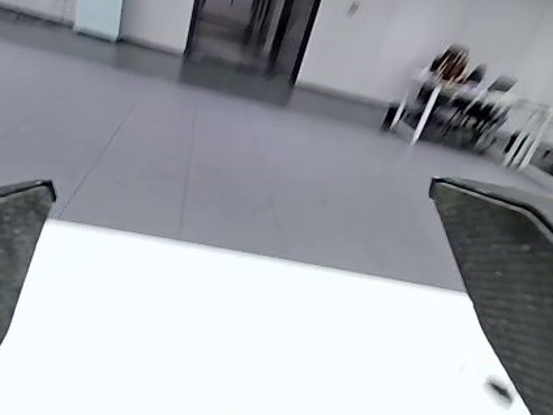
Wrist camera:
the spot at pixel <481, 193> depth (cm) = 8.0
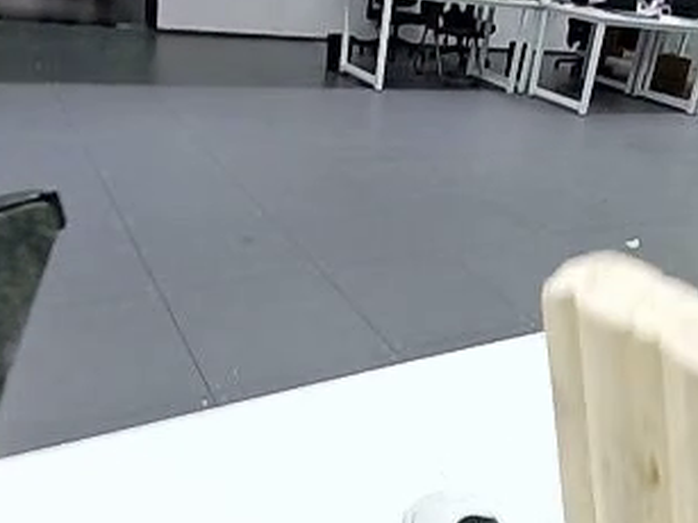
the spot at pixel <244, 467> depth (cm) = 42.0
